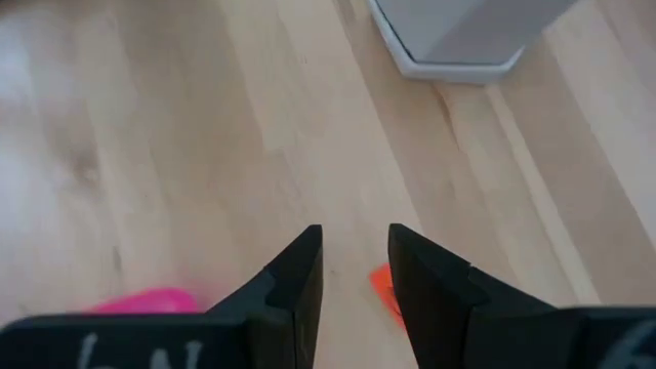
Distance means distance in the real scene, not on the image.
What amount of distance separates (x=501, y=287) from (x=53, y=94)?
1.275ft

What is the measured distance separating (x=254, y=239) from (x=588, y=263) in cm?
24.1

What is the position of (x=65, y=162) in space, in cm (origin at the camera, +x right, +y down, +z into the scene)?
(-23.4, -2.1, 29.1)

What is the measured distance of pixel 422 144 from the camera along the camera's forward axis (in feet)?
0.84

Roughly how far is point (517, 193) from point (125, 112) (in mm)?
329

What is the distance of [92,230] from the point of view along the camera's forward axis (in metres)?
0.28

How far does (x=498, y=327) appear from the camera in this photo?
0.05 meters

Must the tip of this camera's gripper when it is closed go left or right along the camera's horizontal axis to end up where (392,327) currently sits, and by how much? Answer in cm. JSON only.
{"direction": "right", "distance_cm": 3.5}

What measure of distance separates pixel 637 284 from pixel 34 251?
0.46 metres

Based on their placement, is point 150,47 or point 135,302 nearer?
point 135,302

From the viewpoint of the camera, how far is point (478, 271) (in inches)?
2.90

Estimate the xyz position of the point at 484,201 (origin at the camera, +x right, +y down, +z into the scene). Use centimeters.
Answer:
(11.4, 1.1, 24.3)

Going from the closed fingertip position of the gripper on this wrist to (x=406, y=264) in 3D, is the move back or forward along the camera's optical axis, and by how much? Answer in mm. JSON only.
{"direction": "back", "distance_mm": 21}

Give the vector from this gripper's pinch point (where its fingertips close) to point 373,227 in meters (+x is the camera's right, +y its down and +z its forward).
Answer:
(0.023, 0.012, 0.141)

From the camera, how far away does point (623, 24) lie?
9.86 inches

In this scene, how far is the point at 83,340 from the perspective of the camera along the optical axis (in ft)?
0.11

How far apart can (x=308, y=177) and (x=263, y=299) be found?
20.4 centimetres

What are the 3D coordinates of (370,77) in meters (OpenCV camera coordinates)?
(0.034, -0.088, 0.269)

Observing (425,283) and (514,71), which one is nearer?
(425,283)

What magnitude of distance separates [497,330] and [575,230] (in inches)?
9.17

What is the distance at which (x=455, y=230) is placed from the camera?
0.795ft

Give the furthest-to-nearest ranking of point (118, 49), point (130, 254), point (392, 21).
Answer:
point (118, 49)
point (130, 254)
point (392, 21)

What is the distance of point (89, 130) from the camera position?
293mm

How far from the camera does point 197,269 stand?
0.859 feet

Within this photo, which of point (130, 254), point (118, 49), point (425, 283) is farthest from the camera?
point (118, 49)

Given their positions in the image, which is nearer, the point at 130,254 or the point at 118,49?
the point at 130,254

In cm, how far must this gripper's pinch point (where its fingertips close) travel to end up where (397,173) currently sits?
15.4
